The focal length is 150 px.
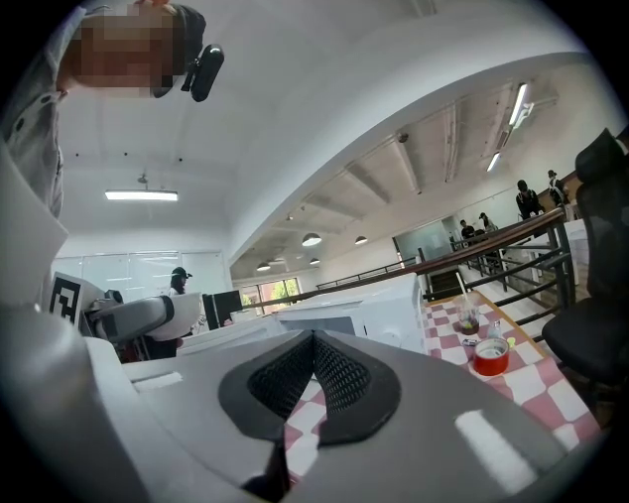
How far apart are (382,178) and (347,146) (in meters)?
3.902

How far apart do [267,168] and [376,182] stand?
12.460ft

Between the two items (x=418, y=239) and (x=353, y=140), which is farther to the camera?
(x=418, y=239)

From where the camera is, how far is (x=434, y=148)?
3.051 metres

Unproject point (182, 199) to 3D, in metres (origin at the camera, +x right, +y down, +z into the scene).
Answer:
(-3.223, -1.266, 2.849)

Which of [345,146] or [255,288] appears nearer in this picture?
[345,146]

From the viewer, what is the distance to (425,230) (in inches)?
199.30

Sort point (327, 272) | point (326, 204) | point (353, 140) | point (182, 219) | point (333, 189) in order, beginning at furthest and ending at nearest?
point (327, 272)
point (326, 204)
point (333, 189)
point (182, 219)
point (353, 140)

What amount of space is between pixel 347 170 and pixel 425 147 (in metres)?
2.296

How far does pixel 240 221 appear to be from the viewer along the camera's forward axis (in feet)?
9.618

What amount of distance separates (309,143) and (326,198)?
3.402 m

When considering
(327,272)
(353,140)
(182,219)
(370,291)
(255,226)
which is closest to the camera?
(370,291)

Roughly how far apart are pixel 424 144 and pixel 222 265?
603.2 cm

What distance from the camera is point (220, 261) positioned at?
3.300 metres

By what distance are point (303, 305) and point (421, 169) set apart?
5.751m

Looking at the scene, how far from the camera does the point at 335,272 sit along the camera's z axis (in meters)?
6.277

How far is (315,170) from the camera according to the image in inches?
59.32

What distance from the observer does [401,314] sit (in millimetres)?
234

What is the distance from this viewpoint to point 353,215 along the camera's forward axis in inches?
236.87

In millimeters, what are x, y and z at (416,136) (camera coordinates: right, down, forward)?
(2454, -2796, 2687)

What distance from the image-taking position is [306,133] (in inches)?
62.66

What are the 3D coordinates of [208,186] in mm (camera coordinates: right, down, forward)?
(-2386, -1487, 2829)
